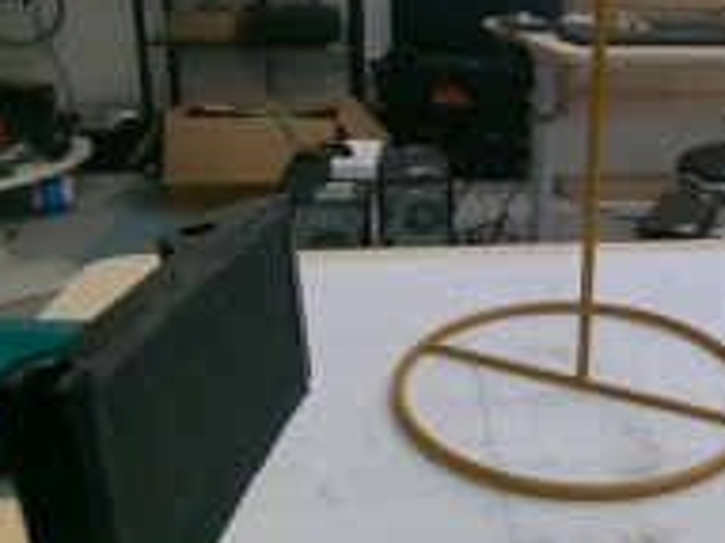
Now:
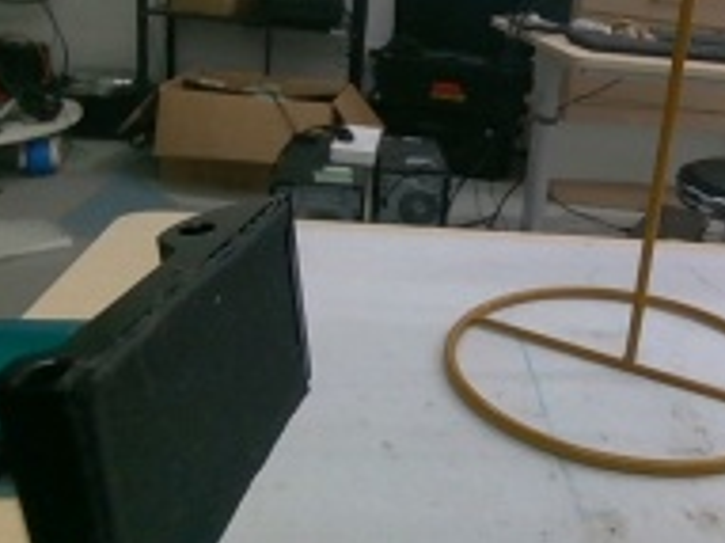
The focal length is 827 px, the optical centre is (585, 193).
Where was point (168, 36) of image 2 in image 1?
[170, 64]
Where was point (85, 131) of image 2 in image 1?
[96, 166]
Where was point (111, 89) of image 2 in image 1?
[119, 122]
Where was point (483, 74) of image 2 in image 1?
[483, 75]
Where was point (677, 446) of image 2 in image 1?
[624, 466]
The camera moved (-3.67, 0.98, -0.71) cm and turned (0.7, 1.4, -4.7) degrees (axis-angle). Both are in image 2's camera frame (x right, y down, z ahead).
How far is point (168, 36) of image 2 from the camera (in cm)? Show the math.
Match in image 1: (170, 64)
Lens distortion: small
With the camera's turn undone = (170, 64) rotated by (-0.7, -1.4, 4.7) degrees = (157, 38)
Parallax in x = 157 - 168 = -11 px
Pixels from centre = 157 - 585 = -428 px
Depth = (focal length · move right - pixels from centre · move ahead) / parallax = (827 · (-3.67) - (-428) · (-0.71)) / (-11) = (-3035.09 - 303.88) / (-11) = -3338.97 / (-11) = 303.5 cm
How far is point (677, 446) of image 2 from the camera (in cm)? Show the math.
Match in image 1: (624, 466)
Lens distortion: small
With the camera's turn undone = (624, 466) rotated by (-0.7, -1.4, 4.7) degrees = (581, 479)
Parallax in x = 581 - 677 = -96 px
Pixels from centre = 581 - 585 = -4 px
Depth = (focal length · move right - pixels from centre · move ahead) / parallax = (827 · (-3.67) - (-4) · (-0.71)) / (-96) = (-3035.09 - 2.84) / (-96) = -3037.93 / (-96) = 31.6 cm
